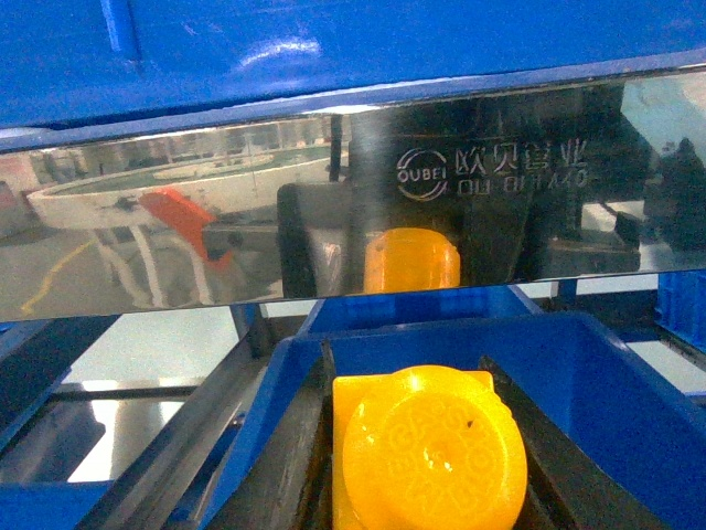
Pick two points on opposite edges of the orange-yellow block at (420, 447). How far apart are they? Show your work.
True size ≈ 3.1 cm
Endpoints: (333, 447), (524, 447)
Apparent size = 524 - 333 = 191 px
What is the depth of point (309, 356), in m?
0.530
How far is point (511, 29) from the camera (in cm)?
12.0
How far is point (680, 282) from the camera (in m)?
0.809
